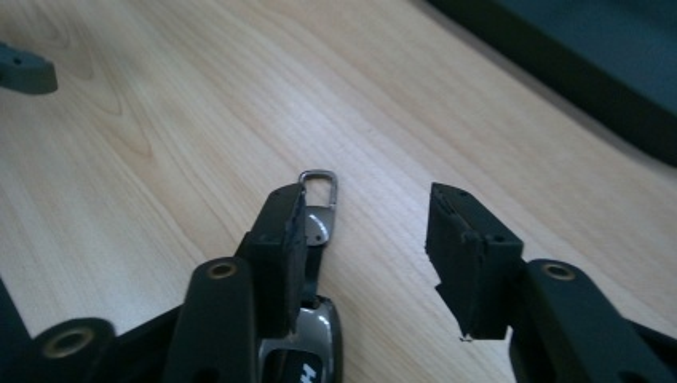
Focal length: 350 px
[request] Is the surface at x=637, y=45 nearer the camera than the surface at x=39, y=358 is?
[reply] no
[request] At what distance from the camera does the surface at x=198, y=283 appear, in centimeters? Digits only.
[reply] 6.5
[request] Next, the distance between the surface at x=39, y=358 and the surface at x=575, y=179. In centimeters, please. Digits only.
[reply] 22.1
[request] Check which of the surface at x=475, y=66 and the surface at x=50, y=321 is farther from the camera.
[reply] surface at x=475, y=66
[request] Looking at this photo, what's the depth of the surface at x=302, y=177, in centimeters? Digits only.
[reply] 19.2
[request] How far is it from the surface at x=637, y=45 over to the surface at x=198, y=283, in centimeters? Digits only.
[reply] 27.7
